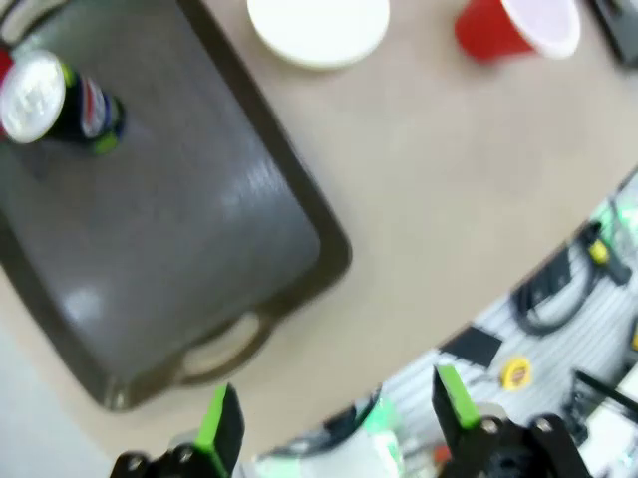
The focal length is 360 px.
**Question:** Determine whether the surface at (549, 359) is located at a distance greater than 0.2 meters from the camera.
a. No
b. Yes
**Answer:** b

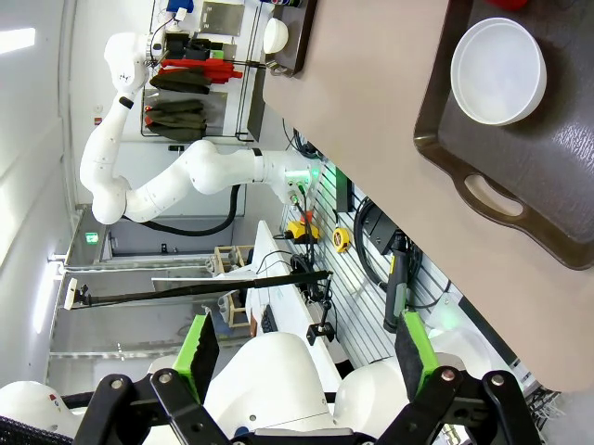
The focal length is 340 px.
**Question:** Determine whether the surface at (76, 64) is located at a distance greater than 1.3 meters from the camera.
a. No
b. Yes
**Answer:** b

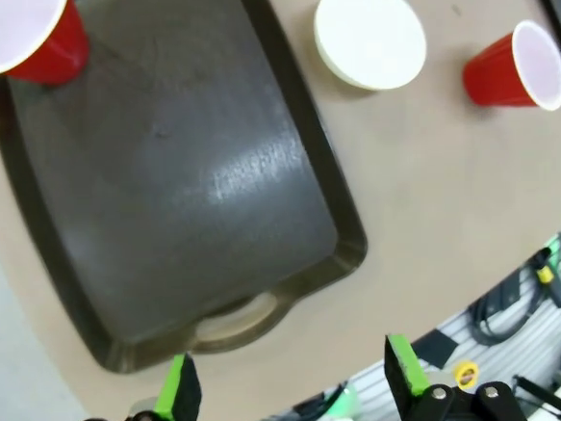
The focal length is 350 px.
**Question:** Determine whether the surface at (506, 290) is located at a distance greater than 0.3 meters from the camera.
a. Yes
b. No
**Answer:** a

